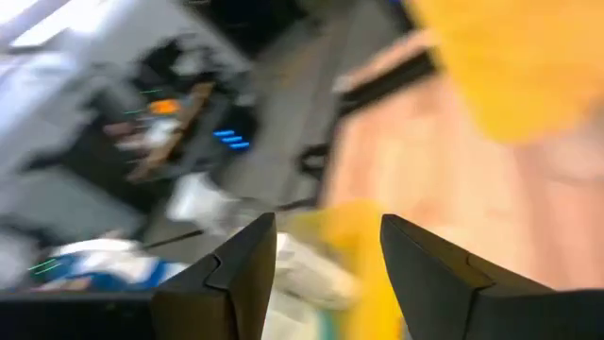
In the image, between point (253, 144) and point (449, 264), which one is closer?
point (449, 264)

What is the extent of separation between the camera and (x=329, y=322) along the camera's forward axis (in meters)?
0.40

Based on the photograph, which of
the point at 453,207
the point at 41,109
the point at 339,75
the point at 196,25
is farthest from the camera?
the point at 196,25

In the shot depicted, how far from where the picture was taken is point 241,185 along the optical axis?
3374 millimetres

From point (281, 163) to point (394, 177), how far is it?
8.073ft

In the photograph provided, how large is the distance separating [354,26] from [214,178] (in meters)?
2.48

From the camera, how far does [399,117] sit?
58.3 centimetres

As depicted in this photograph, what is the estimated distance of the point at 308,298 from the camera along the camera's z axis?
15.97 inches

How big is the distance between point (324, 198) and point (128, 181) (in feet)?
13.91

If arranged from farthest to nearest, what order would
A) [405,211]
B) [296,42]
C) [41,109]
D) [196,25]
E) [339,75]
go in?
[296,42] → [196,25] → [41,109] → [339,75] → [405,211]

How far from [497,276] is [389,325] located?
339 millimetres

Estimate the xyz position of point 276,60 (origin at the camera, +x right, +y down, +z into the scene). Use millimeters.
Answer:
(-439, -1830, 4987)

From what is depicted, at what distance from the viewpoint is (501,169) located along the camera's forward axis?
0.37 meters

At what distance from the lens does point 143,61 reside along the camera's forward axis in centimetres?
379.0

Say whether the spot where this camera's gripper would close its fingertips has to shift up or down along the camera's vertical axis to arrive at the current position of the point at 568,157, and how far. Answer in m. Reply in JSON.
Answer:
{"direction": "up", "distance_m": 0.036}

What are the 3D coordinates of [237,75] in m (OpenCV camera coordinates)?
(-1.053, -1.549, 4.830)

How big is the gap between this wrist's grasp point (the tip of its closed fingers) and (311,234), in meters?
0.35

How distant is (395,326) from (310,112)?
2.88 m

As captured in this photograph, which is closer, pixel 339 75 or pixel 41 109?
pixel 339 75

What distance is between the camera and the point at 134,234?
4238 mm

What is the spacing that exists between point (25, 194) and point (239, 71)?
3.22 m

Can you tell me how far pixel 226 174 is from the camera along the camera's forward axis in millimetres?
3905

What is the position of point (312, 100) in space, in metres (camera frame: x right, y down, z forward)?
(0.095, -0.770, 3.258)

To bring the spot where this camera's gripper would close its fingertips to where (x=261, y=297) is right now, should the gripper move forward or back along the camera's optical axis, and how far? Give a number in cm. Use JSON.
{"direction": "back", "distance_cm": 2.7}

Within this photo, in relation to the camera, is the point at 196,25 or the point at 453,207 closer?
the point at 453,207

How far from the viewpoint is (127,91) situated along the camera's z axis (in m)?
3.93

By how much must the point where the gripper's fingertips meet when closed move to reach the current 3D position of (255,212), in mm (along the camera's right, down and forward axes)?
(-74, 33, 291)
